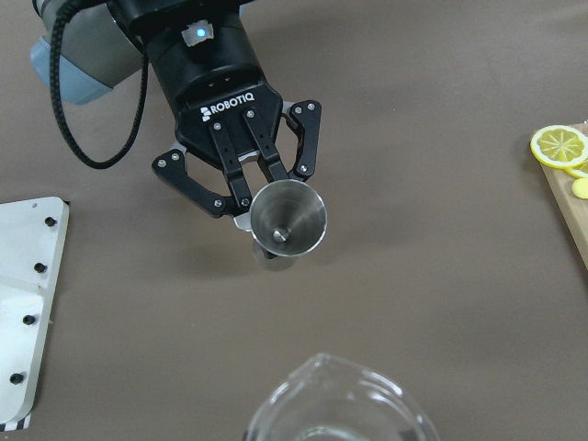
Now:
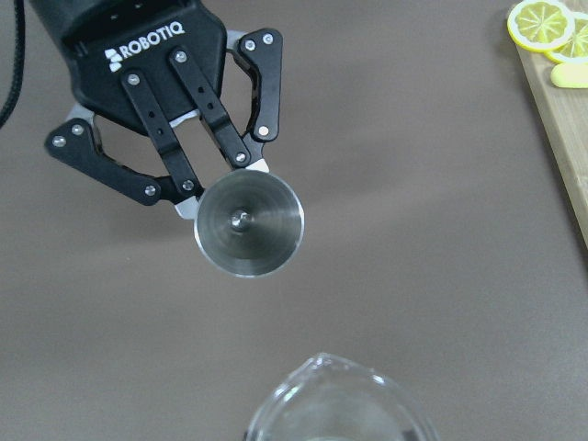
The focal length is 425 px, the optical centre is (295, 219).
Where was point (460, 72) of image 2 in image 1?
[491, 182]
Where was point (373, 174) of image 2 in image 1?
[413, 263]
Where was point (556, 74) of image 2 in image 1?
[577, 187]
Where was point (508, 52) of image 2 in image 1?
[533, 169]
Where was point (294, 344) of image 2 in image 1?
[335, 414]
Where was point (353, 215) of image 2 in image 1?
[394, 298]
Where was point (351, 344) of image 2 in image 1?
[389, 420]
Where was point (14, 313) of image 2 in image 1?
[89, 362]
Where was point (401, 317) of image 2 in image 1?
[437, 397]
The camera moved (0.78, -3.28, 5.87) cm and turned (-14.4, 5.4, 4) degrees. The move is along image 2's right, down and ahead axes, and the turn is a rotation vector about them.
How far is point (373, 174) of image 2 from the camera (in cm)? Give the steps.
Match in image 1: (413, 263)
Lens distortion: small
Without the rotation = (413, 263) rotated by (14.4, -5.4, -4) degrees = (370, 149)
Shift in y = 149 − 174 = -25 px
Pixels from centre = 149 − 219 = -70 px
Depth = (focal length × move down − pixels from centre × move ahead) ÷ shift = (425 × (-3.28) − (-70) × 5.87) ÷ (-25) = (-1394 − (-410.9)) ÷ (-25) = -983.1 ÷ (-25) = 39.3 cm
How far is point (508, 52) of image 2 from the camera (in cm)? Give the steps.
Match in image 1: (533, 169)
Lens distortion: small
Without the rotation = (533, 169) rotated by (14.4, -5.4, -4) degrees = (489, 44)
Shift in x = 489 − 508 = -19 px
Pixels from centre = 489 − 295 = 194 px
Depth = (focal length × move right − pixels from centre × move ahead) ÷ shift = (425 × 0.78 − 194 × 5.87) ÷ (-19) = (331.5 − 1138.78) ÷ (-19) = -807.28 ÷ (-19) = 42.5 cm
